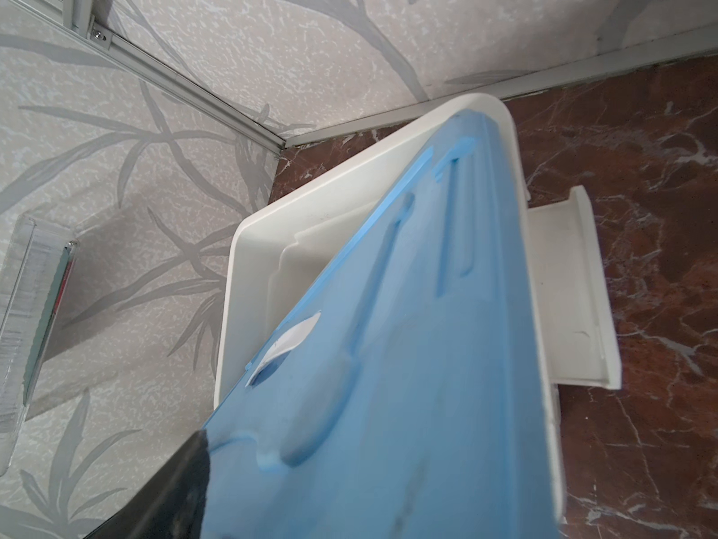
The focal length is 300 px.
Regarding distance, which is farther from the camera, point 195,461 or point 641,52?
point 641,52

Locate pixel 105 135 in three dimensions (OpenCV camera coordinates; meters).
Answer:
(-0.459, -0.228, 0.494)

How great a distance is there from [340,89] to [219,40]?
0.641ft

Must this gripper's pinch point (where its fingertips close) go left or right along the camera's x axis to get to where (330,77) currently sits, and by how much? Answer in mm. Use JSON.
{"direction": "left", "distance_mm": 34}

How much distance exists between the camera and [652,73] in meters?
0.30

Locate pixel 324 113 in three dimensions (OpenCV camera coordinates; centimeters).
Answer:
(-6.9, -27.5, 57.2)

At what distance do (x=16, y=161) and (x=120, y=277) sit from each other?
0.23 meters

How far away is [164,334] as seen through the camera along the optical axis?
0.62 meters

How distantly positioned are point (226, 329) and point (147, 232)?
15.28 inches

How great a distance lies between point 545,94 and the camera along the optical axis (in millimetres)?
349

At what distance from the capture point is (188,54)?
48.1 centimetres

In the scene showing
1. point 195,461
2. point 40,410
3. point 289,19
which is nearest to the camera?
point 195,461

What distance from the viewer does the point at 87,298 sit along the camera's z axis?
51.0 cm

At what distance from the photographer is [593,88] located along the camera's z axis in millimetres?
322

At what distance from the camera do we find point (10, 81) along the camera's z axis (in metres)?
0.40

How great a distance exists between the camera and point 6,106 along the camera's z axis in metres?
0.40

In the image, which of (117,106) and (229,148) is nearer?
(117,106)

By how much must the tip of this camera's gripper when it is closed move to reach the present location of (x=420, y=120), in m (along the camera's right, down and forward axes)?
(0.055, -0.150, 0.131)

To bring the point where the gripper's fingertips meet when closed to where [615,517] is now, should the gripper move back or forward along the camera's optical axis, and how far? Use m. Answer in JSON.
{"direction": "forward", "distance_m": 0.161}

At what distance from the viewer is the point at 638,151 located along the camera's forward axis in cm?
29.1

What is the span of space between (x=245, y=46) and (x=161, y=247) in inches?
15.46

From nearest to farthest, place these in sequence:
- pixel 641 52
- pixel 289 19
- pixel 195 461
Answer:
pixel 195 461 → pixel 641 52 → pixel 289 19

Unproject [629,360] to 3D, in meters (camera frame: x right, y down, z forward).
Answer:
(0.208, 0.067, 0.267)

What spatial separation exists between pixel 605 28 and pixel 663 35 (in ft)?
0.15

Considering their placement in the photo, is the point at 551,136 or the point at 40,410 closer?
the point at 551,136

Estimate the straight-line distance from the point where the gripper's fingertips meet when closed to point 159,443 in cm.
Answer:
78.0

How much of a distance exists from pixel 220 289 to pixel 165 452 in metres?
0.38
